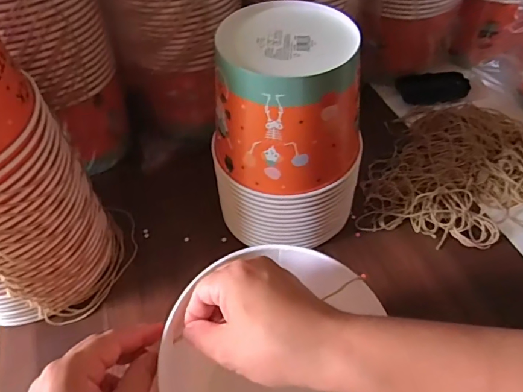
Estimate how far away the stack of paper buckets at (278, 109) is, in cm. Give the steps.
Edge pixels: (287, 0), (287, 244)
True size: about 26.2 cm
Apparent size = 244 - 0 = 244 px
Focal length: about 430 px
Depth = focal length * true size / apparent size = 430 * 26.2 / 244 = 46.2 cm
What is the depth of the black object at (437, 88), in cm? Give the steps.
Edge pixels: (398, 92), (470, 84)
True size: about 11.8 cm
Apparent size = sqrt((470 - 398)^2 + (92 - 84)^2) = 72 px
Depth = focal length * true size / apparent size = 430 * 11.8 / 72 = 70.5 cm
